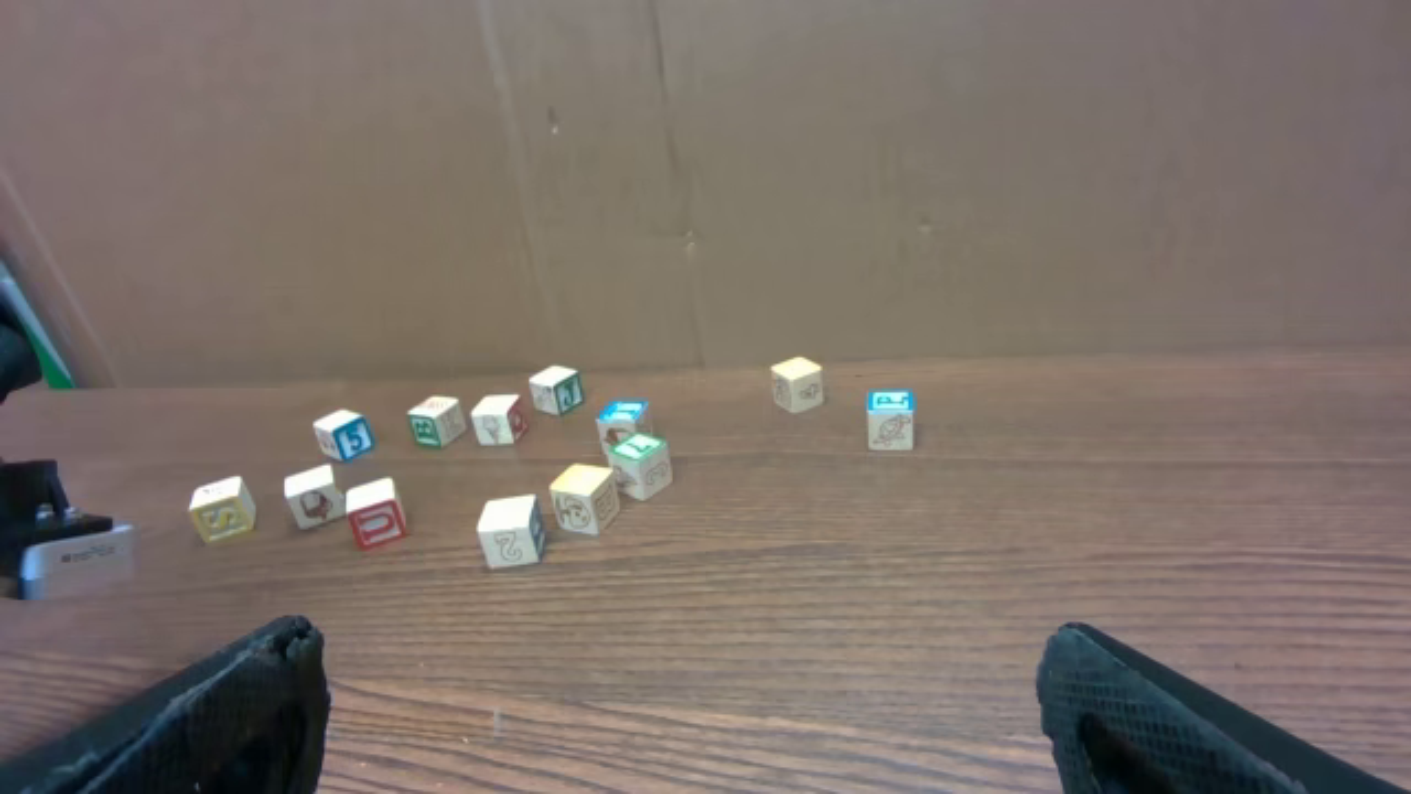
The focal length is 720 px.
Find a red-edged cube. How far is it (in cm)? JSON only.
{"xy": [375, 506], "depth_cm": 45.4}
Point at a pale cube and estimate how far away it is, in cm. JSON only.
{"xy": [585, 486], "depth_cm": 43.8}
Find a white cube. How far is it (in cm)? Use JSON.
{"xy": [512, 521], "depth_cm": 41.4}
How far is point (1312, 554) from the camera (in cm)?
35.1
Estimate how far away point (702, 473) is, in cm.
49.5
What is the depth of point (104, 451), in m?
0.659
